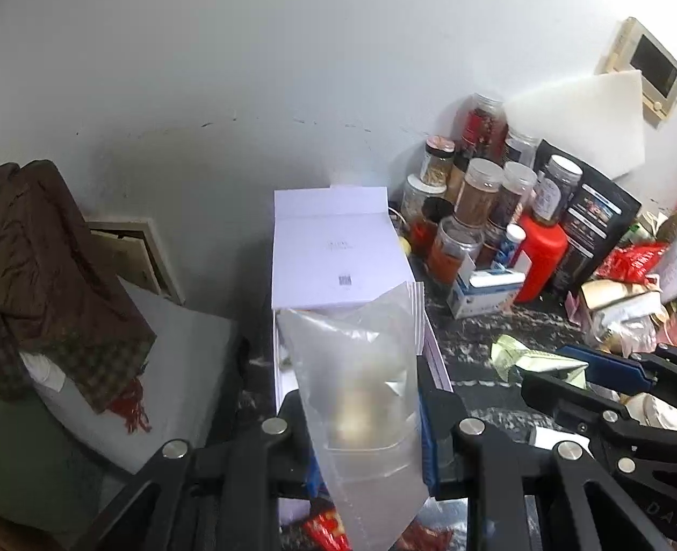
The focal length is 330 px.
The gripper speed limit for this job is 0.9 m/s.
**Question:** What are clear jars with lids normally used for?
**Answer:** Storing food or spices

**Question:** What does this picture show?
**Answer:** A robot gripper holds a clear plastic pouch in front of an open pale box, with jars and packets crowded on a dark counter to the right and brown fabric draped on the left.

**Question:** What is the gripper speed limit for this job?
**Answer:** 0.9 m/s

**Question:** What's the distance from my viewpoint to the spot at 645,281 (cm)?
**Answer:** 42.4 cm

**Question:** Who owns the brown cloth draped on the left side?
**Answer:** Can't tell from the photo

